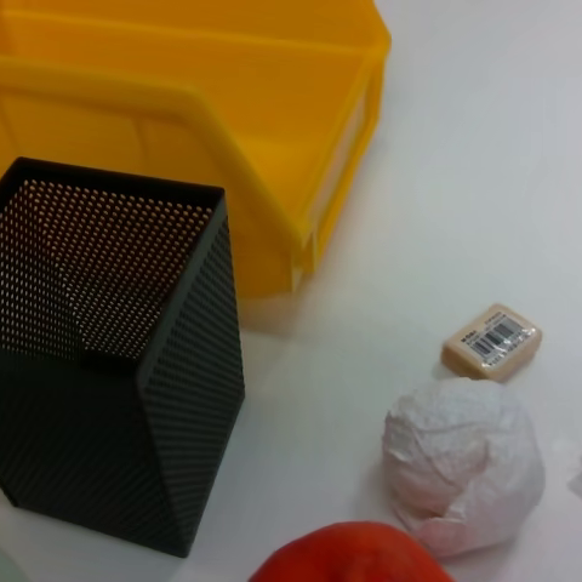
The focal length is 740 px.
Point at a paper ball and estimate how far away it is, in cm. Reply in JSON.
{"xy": [464, 461], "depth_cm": 22.8}
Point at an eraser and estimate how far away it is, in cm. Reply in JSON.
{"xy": [491, 341], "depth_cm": 28.7}
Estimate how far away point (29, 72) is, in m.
0.26
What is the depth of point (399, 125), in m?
0.40
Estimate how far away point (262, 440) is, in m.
0.28
